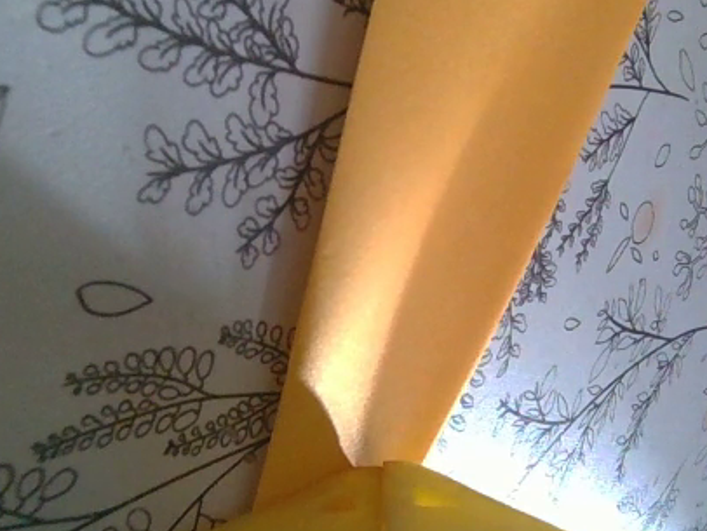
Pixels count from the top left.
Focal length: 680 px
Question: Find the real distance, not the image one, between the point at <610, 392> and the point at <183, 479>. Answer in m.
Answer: 0.100 meters

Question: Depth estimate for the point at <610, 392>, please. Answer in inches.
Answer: 5.6 inches

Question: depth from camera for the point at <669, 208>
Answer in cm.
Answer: 14.1 centimeters

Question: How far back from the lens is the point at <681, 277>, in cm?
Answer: 15.4 centimeters

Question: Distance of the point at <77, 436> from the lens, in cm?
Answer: 6.4 centimeters

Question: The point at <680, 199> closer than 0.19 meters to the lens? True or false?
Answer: True

